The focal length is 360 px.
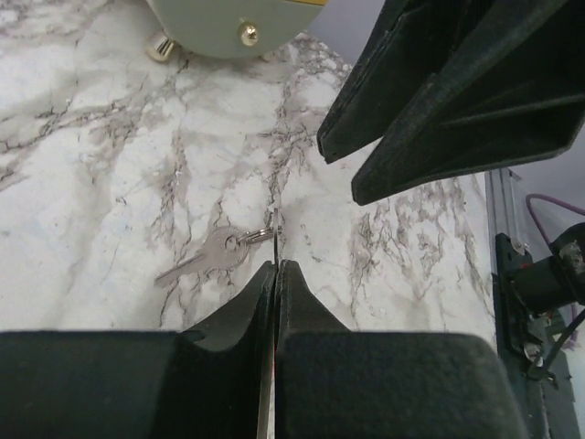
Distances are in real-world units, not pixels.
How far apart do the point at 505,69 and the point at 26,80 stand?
341mm

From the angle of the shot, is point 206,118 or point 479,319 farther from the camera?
point 479,319

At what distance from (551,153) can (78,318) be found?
26.1 cm

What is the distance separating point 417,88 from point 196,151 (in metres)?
0.24

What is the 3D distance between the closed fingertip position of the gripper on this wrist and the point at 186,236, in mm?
162

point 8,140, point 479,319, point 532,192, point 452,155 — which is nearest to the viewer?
point 452,155

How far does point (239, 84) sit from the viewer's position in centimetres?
42.4

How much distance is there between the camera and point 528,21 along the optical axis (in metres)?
0.09

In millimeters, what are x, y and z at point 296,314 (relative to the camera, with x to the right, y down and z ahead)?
(0, 22, 89)

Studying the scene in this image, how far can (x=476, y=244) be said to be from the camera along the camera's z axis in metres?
0.51

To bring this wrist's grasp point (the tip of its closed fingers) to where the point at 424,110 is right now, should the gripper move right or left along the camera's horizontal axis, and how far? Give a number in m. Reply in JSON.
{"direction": "right", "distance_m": 0.047}

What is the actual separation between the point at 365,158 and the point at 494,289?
0.803ft

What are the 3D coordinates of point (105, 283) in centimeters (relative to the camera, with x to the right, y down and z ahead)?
(-12.9, 4.0, 24.1)

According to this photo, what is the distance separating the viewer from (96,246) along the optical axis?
0.819 feet

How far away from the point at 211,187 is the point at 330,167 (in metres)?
0.16

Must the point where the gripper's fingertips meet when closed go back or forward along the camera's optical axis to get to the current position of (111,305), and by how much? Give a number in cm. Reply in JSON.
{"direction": "forward", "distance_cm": 8.7}

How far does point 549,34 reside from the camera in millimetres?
109

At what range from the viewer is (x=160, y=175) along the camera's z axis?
1.002ft

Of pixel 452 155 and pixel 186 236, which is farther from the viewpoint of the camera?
pixel 186 236

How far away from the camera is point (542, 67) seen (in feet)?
0.38

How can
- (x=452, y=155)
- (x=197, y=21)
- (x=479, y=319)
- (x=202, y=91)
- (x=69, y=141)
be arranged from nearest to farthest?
(x=452, y=155) → (x=69, y=141) → (x=197, y=21) → (x=202, y=91) → (x=479, y=319)

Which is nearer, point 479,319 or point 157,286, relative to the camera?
point 157,286

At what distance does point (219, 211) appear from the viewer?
12.47 inches

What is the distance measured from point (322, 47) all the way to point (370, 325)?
1.494 ft

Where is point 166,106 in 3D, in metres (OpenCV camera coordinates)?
(-0.126, -0.115, 0.348)

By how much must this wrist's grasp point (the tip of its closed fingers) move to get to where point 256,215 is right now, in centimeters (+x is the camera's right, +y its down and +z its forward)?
(-3.0, -2.7, 18.7)

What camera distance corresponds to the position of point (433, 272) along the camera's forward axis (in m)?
0.43
